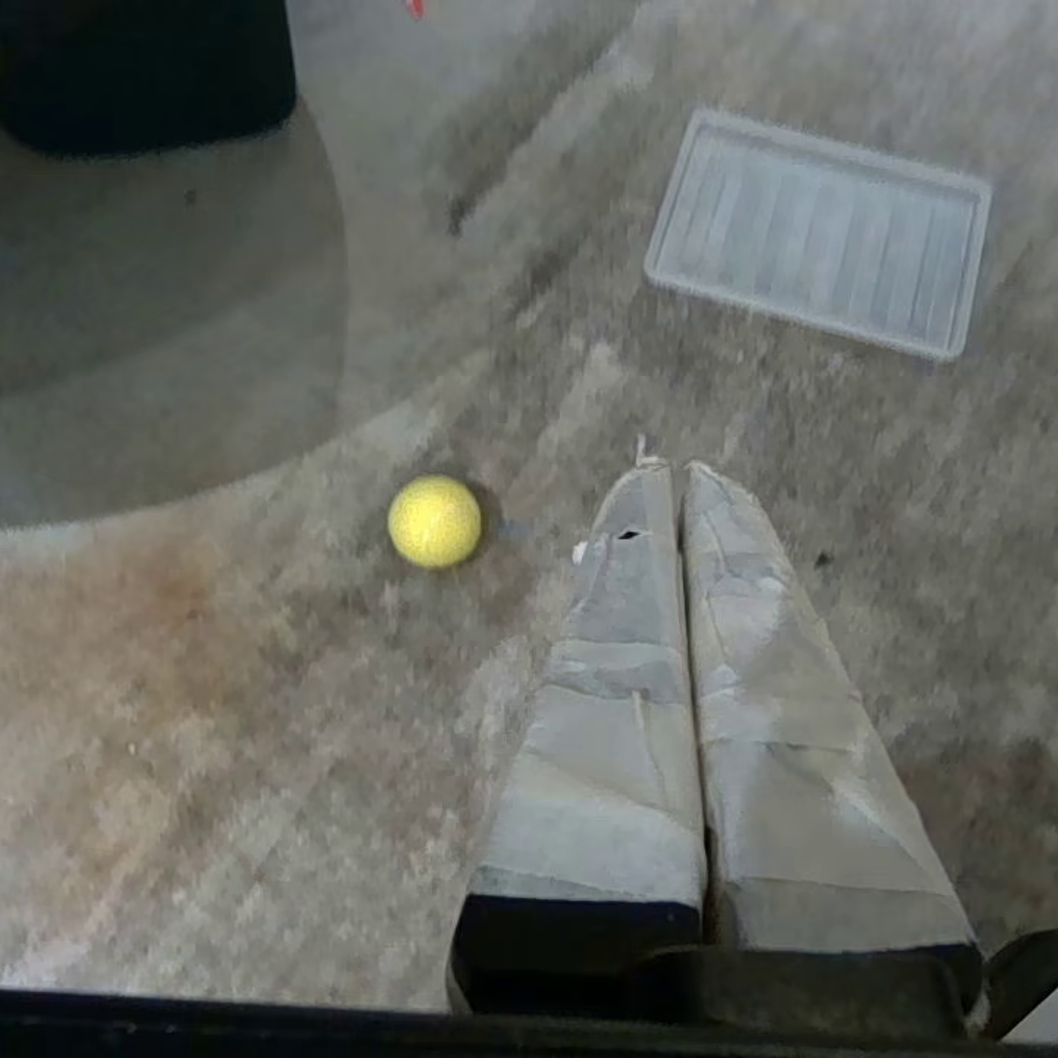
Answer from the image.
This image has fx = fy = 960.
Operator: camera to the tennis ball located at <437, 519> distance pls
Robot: About 67.5cm
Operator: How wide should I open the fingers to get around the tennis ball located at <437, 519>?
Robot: About 6.6cm
